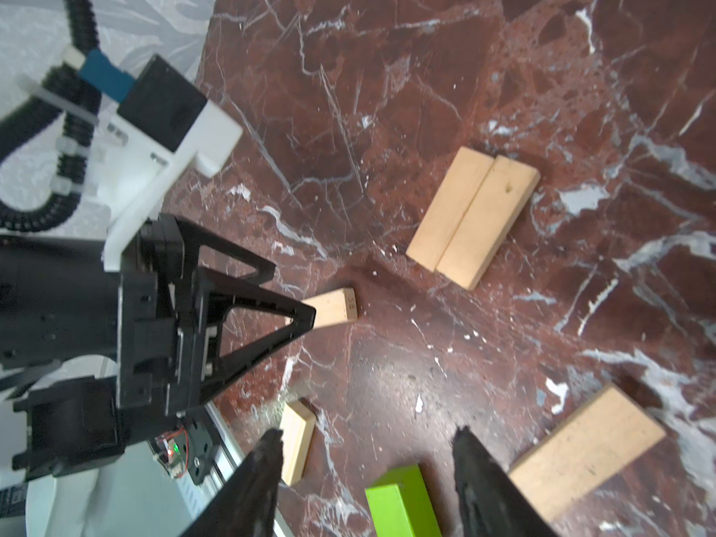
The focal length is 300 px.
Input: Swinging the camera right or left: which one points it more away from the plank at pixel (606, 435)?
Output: Left
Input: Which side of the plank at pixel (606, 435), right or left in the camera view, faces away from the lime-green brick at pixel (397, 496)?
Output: Right
